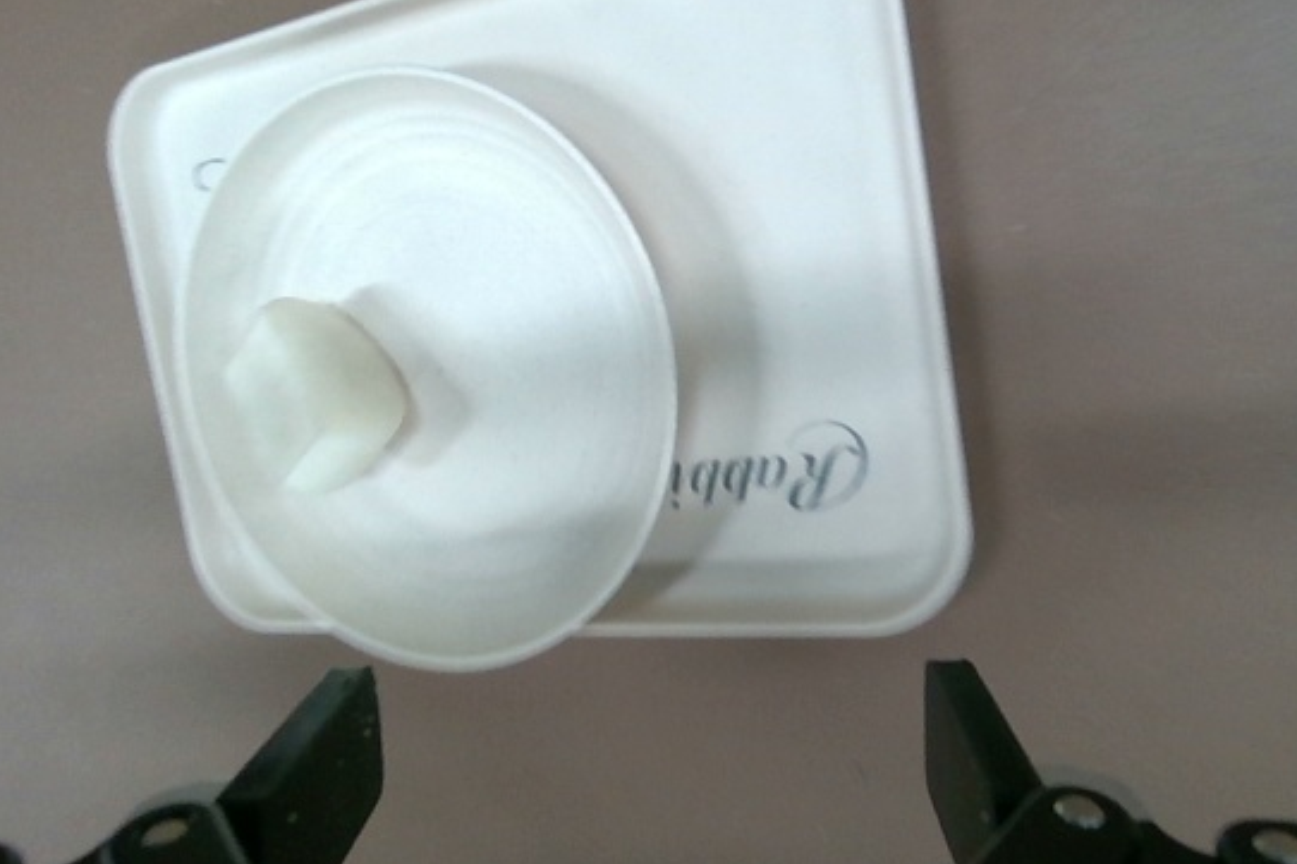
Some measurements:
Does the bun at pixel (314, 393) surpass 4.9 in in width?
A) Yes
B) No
B
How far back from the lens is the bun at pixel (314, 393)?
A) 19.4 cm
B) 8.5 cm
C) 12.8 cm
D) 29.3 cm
D
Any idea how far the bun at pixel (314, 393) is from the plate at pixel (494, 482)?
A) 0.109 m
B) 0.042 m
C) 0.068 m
C
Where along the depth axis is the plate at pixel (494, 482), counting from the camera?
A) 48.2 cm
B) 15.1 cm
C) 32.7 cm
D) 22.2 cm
C
